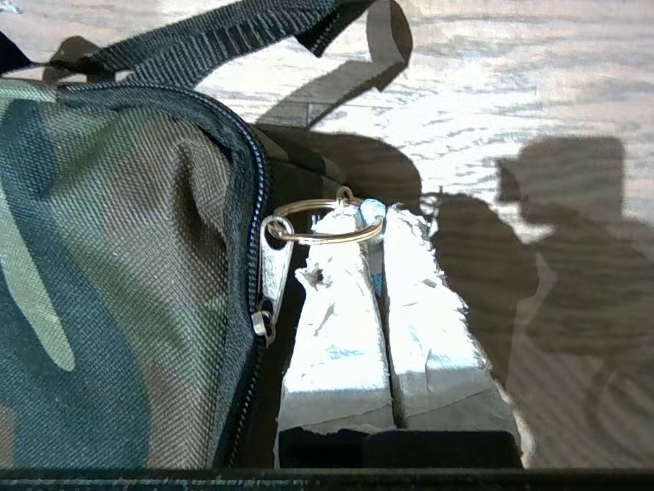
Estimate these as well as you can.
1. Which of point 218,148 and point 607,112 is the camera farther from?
Point 607,112.
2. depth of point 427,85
26.5 cm.
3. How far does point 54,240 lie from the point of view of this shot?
12.2 cm.
